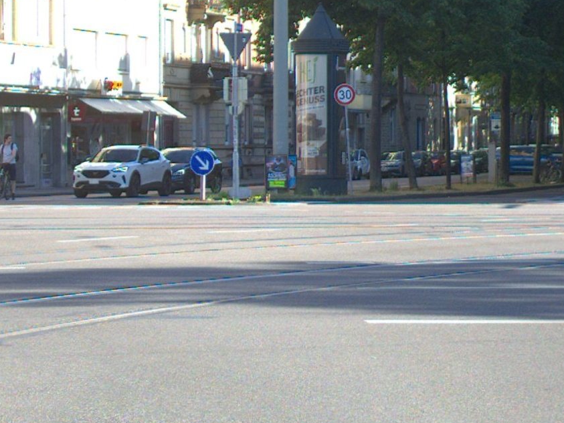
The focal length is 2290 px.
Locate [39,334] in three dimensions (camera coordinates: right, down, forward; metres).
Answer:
(-1.65, 0.84, 15.68)

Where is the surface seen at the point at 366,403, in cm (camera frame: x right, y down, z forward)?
(44, 100, 1207)

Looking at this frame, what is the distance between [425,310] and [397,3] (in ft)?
165

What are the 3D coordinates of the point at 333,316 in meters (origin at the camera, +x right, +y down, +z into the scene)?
(0.39, 0.79, 17.39)

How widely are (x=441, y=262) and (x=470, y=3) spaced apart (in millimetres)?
44830

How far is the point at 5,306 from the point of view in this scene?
1815cm

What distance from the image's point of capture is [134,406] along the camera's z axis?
11896mm

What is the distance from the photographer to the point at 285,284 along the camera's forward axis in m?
20.6

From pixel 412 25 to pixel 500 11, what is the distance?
4992 mm

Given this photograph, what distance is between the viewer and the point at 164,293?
1958 cm

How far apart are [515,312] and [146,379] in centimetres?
558

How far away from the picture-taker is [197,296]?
18994 millimetres

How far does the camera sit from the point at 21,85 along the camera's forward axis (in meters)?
78.9

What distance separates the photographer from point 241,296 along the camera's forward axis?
19.1m

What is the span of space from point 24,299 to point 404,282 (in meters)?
3.96

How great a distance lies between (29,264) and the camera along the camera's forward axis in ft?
77.7

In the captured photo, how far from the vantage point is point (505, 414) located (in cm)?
1186

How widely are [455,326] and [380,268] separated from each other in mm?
6272
